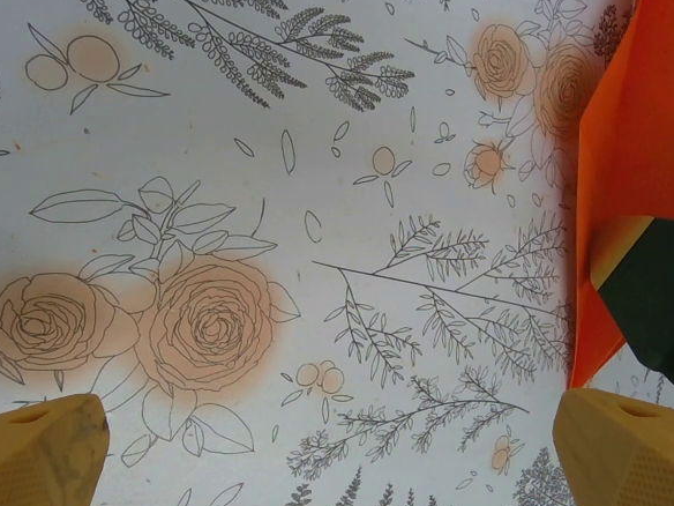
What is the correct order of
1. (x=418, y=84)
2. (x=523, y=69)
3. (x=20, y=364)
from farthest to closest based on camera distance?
(x=523, y=69) > (x=418, y=84) > (x=20, y=364)

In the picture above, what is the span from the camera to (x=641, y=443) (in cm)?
7.2

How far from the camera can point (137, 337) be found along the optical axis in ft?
0.408

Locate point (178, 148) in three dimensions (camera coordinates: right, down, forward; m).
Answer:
(-0.043, -0.028, 0.121)

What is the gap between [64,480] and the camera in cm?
8.0

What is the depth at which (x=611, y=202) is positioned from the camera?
21.4 cm

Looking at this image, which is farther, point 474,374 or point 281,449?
point 474,374

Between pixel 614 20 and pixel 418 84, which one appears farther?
pixel 614 20

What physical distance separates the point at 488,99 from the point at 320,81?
0.237 ft

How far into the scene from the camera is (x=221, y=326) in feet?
0.445

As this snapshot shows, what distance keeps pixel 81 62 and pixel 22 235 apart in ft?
0.146

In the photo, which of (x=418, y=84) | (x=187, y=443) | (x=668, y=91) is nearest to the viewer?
(x=187, y=443)

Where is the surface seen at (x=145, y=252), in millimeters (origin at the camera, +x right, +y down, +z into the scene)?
(-52, 0, 122)

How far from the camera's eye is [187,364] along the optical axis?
132mm

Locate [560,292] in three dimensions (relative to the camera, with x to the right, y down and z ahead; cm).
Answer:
(10.4, 1.8, 21.4)

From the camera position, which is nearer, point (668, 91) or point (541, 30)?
point (541, 30)

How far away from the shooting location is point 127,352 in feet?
0.405

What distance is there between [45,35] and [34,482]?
9.6 centimetres

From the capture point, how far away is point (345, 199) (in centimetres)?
15.0

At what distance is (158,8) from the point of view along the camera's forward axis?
113 mm

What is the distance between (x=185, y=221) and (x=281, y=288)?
0.120ft

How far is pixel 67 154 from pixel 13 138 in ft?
0.038

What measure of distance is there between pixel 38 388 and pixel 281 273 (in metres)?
0.072
